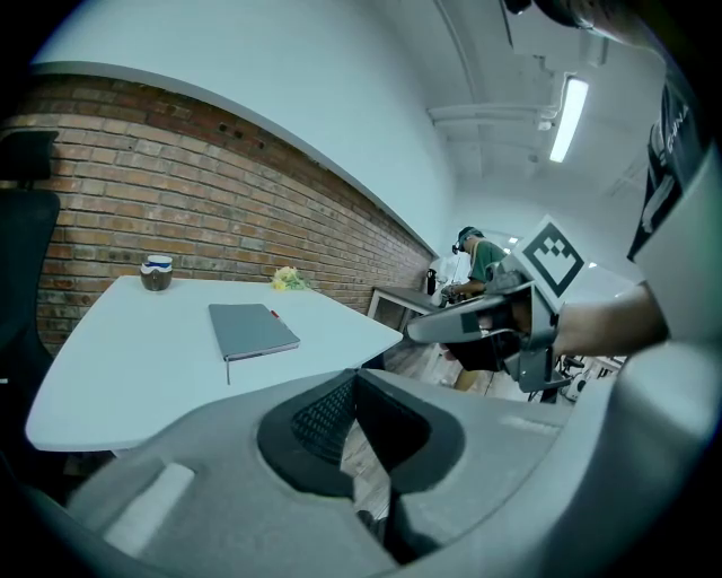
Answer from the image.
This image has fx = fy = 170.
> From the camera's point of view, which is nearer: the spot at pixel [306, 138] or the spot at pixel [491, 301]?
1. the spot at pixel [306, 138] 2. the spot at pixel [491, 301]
2. the spot at pixel [491, 301]
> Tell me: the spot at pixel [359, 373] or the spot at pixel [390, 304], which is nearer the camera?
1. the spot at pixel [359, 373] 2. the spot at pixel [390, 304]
1. the spot at pixel [359, 373]
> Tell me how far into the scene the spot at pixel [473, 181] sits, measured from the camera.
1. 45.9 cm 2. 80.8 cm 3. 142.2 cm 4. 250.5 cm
4. 250.5 cm
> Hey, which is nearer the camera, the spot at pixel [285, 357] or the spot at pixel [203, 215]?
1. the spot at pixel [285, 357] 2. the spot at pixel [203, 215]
1. the spot at pixel [285, 357]
